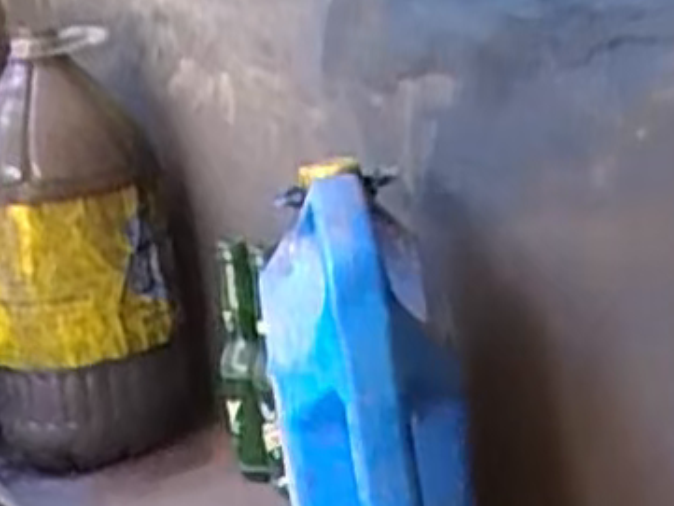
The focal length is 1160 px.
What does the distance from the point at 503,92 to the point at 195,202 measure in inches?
20.65

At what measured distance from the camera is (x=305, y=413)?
2.387ft

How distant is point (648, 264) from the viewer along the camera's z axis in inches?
28.15

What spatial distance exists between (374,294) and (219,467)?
487mm

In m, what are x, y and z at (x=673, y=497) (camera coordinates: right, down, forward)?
(0.210, 0.153, 0.716)

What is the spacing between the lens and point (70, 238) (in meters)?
1.085

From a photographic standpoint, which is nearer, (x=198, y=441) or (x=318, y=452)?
(x=318, y=452)

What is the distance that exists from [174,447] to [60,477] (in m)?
0.118

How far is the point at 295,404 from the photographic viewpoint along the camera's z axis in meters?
0.727

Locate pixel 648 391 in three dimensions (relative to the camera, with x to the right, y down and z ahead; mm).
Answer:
(193, 85, 710)

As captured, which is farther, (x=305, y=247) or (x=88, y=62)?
(x=88, y=62)

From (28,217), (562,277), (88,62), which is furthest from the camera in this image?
(88,62)

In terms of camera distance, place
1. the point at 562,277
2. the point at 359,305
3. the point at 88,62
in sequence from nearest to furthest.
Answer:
the point at 359,305 < the point at 562,277 < the point at 88,62

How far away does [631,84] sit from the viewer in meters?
0.699

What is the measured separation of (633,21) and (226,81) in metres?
0.526

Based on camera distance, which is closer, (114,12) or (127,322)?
(127,322)

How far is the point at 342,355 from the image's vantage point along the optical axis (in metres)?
0.679

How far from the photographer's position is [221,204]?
1076mm

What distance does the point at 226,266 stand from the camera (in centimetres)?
104.6

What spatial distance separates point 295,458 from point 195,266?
401mm

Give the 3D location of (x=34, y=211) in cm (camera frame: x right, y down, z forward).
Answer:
(-27.6, -3.7, 107.9)

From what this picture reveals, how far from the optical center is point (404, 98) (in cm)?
86.9

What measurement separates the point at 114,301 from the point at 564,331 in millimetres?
523
